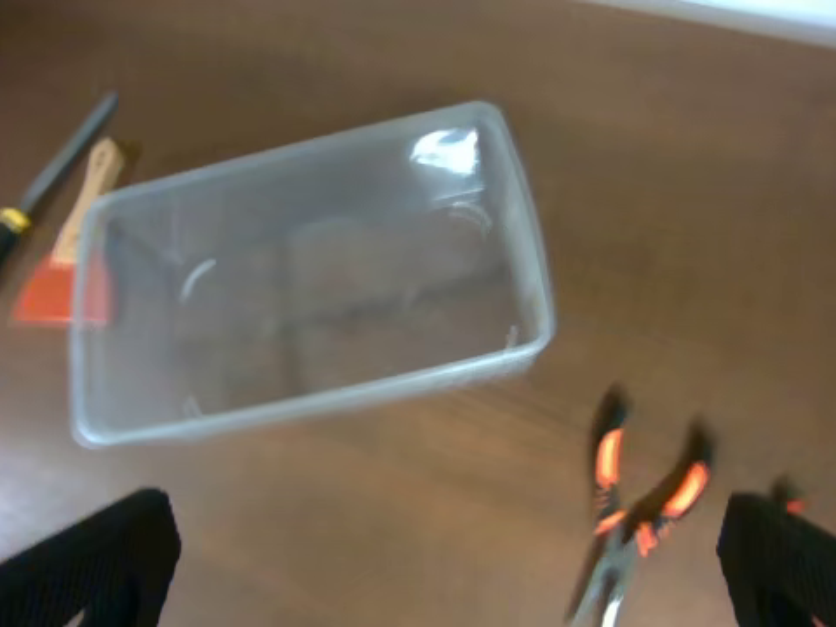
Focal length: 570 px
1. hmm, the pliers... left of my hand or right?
right
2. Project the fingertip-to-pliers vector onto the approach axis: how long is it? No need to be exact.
223 mm
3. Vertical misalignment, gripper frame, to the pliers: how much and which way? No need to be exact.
down 229 mm
